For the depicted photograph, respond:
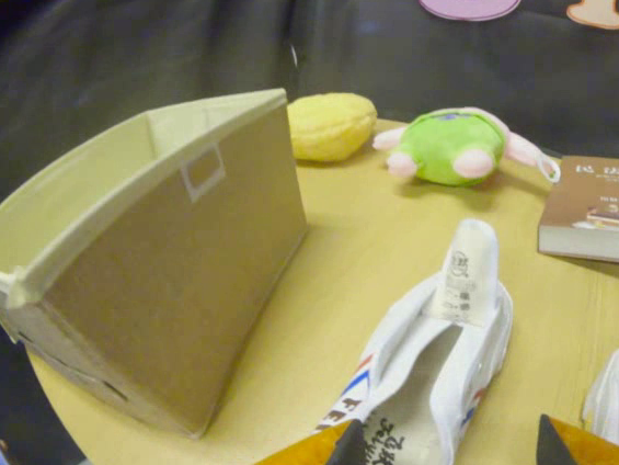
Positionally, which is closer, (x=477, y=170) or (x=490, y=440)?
(x=490, y=440)

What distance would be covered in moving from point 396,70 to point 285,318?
2.719 ft

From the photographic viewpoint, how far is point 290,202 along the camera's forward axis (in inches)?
14.81

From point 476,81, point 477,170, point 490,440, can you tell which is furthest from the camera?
point 476,81

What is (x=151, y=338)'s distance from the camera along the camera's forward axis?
19.8 cm

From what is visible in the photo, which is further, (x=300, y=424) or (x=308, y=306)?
(x=308, y=306)

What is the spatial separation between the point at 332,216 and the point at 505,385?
0.975 ft

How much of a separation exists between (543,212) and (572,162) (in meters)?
0.225

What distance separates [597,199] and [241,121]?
392mm

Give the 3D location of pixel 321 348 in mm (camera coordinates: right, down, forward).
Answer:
(6, 102, 271)

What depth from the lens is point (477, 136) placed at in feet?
1.301

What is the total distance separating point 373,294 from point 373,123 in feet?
1.308

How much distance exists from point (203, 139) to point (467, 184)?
1.208 ft

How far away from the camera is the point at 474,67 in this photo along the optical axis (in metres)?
0.726

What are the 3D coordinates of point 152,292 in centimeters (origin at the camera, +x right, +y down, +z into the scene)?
(-9.8, 3.4, 20.1)

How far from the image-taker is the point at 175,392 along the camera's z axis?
0.692 ft

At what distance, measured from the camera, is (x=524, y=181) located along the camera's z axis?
1.553 ft

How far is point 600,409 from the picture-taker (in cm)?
13.8

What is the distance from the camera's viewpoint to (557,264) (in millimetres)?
307

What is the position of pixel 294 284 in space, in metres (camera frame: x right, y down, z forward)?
(-0.016, 0.055, 0.343)

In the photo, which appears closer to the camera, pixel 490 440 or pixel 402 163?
pixel 490 440

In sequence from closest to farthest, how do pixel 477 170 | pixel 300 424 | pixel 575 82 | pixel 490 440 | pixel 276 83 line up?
pixel 490 440 → pixel 300 424 → pixel 477 170 → pixel 575 82 → pixel 276 83

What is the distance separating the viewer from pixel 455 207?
42.5 cm
